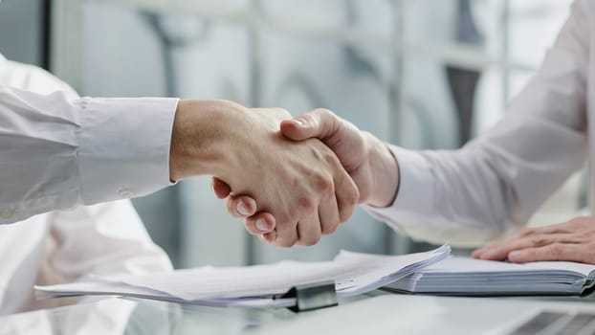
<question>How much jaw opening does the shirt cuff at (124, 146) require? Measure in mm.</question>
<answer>approximately 76 mm</answer>
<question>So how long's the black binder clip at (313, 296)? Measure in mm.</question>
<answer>approximately 36 mm</answer>
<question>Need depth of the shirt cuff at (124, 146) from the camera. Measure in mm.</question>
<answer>approximately 742 mm</answer>
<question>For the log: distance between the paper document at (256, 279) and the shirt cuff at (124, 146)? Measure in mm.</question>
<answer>approximately 142 mm</answer>
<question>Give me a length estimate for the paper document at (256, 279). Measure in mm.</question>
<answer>approximately 298 mm</answer>
